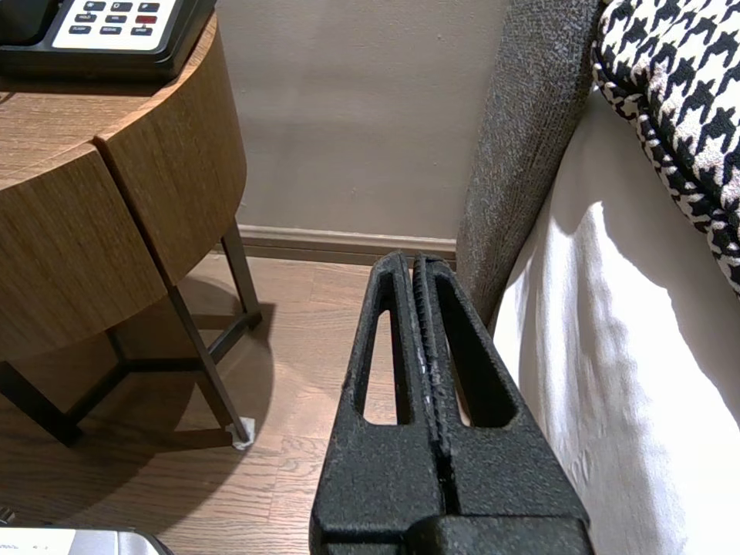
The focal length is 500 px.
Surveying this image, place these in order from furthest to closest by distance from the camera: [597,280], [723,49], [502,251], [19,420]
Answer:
[19,420] → [502,251] → [597,280] → [723,49]

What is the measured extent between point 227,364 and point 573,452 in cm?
84.6

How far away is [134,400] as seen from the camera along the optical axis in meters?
1.069

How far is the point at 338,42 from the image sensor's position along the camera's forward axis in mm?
824

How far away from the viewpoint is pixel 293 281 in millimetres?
1300

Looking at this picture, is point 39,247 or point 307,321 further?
point 307,321

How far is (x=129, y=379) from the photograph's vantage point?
109.5cm

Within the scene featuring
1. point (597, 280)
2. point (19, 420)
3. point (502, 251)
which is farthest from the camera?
point (19, 420)

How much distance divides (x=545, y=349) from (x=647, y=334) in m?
0.160

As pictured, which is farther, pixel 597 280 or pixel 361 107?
pixel 361 107

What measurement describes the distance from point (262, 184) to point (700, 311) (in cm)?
90.4

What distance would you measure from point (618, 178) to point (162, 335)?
92.5 centimetres

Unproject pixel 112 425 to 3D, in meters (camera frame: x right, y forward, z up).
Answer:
(-0.544, 1.032, -0.313)

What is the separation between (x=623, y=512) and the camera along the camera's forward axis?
381 millimetres

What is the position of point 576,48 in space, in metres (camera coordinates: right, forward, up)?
(0.190, 0.462, 0.210)

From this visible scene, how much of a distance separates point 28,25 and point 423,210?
0.865 m

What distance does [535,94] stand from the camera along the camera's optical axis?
538 mm

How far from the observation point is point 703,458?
32.5 cm

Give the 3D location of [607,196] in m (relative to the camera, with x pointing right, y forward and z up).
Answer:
(0.217, 0.461, 0.074)

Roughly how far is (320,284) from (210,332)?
304 millimetres

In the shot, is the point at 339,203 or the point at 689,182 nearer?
the point at 689,182

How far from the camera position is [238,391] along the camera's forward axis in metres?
1.098

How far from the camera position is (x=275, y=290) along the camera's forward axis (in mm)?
1279
